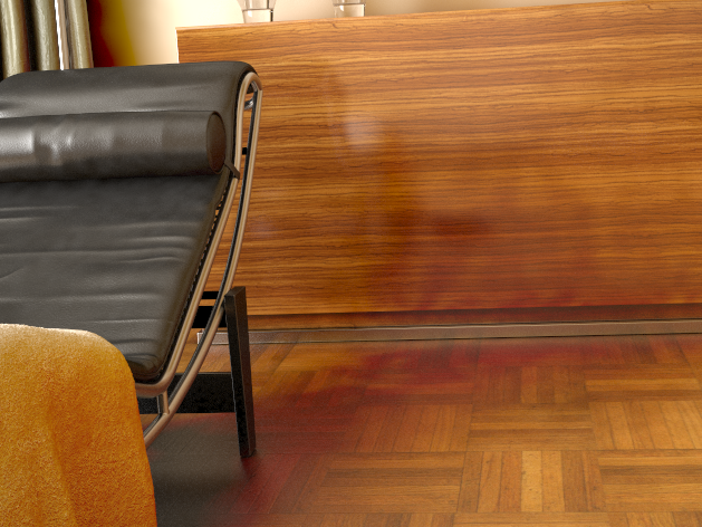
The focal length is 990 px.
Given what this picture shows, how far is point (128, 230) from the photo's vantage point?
1.96m

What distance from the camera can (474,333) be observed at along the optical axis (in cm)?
274

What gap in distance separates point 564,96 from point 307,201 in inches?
29.7

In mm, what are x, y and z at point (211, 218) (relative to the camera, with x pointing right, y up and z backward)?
(-273, 90, -1965)

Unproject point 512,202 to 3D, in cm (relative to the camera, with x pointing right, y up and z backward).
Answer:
(44, 16, -263)

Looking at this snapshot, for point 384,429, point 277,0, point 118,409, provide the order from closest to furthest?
point 118,409 → point 384,429 → point 277,0

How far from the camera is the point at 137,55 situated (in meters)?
3.18

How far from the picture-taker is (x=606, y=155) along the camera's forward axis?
2561 millimetres

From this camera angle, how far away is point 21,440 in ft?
3.84

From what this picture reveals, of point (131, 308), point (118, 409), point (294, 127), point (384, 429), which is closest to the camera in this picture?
point (118, 409)

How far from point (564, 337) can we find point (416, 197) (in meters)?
0.55

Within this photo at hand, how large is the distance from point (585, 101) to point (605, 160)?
0.17 metres

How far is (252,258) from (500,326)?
0.71 meters

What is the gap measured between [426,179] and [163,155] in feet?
2.95

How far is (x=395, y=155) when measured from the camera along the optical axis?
8.73ft

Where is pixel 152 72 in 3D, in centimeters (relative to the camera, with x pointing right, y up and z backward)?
(-44, 42, -218)

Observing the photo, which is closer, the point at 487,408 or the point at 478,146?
the point at 487,408

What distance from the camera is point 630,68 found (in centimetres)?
250

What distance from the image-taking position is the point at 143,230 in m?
1.95

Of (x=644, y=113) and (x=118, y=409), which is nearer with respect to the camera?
(x=118, y=409)

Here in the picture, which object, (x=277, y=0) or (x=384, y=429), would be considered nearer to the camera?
(x=384, y=429)

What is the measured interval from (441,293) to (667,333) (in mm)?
622

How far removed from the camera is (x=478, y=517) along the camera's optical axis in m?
1.73
